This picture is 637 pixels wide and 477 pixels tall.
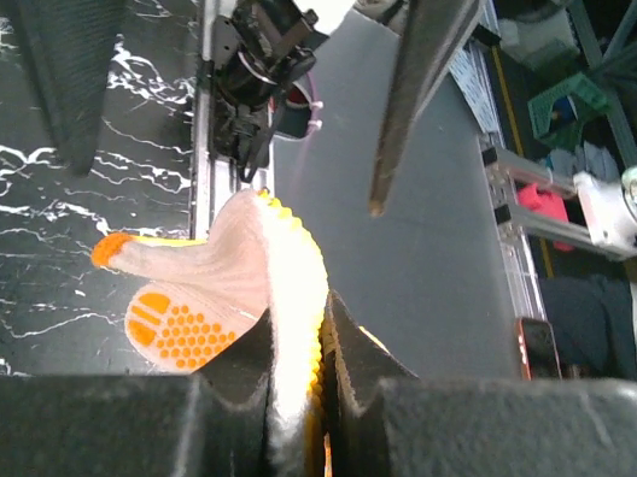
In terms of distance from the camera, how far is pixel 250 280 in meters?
0.150

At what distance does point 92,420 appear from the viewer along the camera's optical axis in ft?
0.105

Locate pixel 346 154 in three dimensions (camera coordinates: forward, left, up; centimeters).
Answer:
(62.5, -3.7, 11.0)

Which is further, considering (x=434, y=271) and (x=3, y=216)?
(x=434, y=271)

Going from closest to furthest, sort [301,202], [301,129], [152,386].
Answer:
1. [152,386]
2. [301,202]
3. [301,129]

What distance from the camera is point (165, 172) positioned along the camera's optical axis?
0.467 meters

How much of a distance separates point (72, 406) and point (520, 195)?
0.910 meters

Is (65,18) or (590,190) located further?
(590,190)

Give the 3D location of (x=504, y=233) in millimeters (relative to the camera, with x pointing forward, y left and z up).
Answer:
(778, -305, 9)

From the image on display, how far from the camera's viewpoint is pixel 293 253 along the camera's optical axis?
4.58 inches

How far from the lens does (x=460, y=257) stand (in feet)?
2.269

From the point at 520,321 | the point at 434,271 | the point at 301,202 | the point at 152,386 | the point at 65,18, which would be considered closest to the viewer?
the point at 152,386

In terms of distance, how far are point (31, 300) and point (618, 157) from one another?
3240 mm

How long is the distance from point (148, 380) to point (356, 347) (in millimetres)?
65

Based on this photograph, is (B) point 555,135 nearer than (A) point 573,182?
No

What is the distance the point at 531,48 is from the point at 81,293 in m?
3.141

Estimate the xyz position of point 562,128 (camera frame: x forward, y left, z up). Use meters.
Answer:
(2.726, -1.406, 0.636)

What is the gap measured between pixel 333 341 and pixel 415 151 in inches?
25.65

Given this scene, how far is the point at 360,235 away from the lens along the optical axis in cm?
58.9

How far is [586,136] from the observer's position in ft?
9.023

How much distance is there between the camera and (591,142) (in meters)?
2.765

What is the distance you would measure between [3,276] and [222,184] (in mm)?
220

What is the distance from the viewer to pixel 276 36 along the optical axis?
17.23 inches
